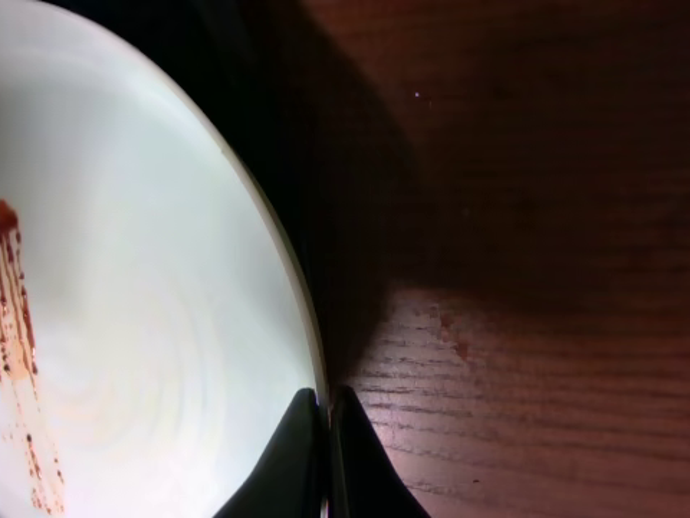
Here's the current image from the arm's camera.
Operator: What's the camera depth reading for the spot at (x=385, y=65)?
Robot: 11.0 centimeters
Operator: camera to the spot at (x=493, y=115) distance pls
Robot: 10.8 centimeters
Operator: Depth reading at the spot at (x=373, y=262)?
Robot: 12.1 centimeters
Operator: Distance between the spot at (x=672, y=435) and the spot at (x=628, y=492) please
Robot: 1.9 centimeters
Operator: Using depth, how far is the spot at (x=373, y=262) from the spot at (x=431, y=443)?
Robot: 5.3 centimeters
